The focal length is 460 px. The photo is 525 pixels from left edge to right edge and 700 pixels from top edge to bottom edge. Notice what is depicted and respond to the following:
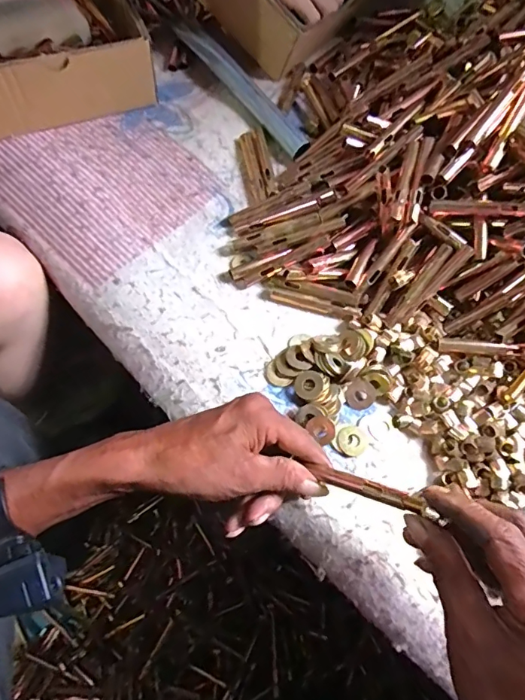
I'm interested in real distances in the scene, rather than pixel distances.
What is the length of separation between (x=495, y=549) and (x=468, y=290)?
0.806 feet

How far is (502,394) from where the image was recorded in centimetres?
38.5

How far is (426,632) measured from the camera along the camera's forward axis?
325 millimetres

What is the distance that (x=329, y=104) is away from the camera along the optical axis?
1.675ft

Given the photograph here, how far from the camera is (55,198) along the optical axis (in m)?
0.437

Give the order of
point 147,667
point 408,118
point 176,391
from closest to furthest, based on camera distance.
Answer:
point 176,391 → point 408,118 → point 147,667

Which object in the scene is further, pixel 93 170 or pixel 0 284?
pixel 93 170

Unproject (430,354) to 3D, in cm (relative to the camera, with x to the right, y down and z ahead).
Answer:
(14.3, 0.4, 39.3)

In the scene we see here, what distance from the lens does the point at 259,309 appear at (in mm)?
423

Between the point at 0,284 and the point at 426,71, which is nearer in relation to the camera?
the point at 0,284

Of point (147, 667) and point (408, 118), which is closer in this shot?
point (408, 118)

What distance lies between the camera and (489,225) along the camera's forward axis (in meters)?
0.403

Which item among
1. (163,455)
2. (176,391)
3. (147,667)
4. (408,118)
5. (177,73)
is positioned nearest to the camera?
(163,455)

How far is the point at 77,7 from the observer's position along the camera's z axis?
1.431 feet

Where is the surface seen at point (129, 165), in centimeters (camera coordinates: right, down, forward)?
(-13.3, -18.5, 46.2)

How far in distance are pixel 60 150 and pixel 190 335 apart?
0.237 metres

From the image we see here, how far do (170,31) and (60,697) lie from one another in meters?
0.894

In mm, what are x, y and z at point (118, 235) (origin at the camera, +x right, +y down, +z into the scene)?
(-135, -107, 432)

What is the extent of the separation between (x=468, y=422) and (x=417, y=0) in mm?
554

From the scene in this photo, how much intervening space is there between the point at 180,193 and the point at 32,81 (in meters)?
0.159

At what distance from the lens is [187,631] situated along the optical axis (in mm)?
664

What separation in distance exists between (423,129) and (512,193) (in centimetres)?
9.8

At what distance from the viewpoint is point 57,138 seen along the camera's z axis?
464mm
